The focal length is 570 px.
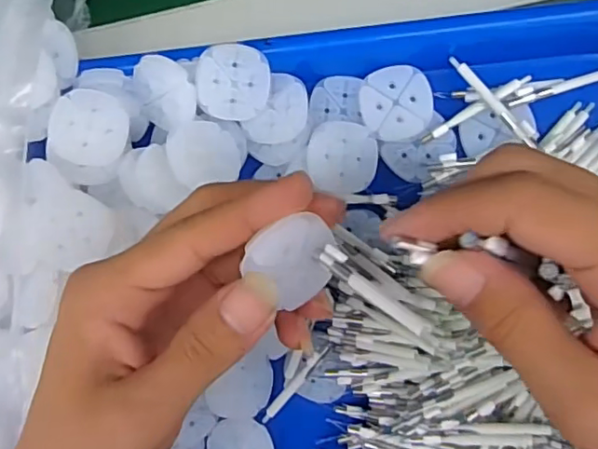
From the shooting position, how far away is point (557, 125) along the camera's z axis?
0.927 feet

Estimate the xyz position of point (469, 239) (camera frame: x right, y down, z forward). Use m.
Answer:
(0.051, 0.005, 0.168)

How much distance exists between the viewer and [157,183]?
268 millimetres

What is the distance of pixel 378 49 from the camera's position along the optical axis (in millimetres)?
289

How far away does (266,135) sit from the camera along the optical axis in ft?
0.945

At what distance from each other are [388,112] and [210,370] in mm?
161

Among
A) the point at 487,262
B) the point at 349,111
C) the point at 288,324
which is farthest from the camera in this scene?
the point at 349,111

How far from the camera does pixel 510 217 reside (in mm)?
155

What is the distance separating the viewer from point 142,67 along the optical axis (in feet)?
0.904

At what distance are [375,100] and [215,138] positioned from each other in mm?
82

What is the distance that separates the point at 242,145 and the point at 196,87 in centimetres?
3.7

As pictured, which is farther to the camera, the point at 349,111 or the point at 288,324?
the point at 349,111

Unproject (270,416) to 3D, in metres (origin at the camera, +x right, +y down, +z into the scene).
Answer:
(-0.015, 0.104, 0.305)

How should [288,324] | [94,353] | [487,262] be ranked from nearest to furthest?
[487,262], [94,353], [288,324]

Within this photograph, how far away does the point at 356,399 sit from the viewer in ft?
0.975

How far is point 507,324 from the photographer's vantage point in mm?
165

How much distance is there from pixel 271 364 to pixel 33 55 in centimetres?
18.9

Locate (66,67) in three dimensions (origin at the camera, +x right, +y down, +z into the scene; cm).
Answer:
(-11.7, -7.9, 28.4)

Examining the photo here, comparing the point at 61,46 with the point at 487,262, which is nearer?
the point at 487,262

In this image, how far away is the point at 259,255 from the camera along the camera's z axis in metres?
0.188

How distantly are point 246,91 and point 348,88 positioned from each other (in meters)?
0.054

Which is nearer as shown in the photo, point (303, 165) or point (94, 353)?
point (94, 353)

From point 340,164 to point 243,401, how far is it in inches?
5.36
